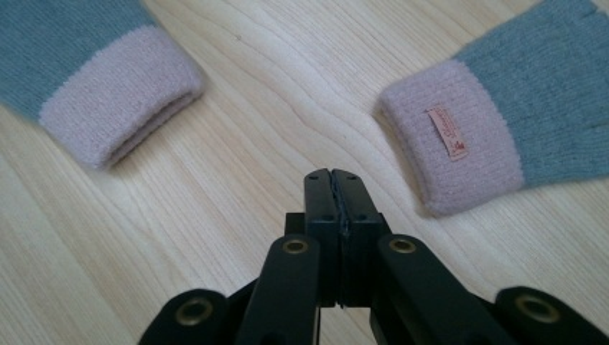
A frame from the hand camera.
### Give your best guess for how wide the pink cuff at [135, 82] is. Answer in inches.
around 2.1 inches

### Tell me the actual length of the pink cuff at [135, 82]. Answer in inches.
around 3.3 inches

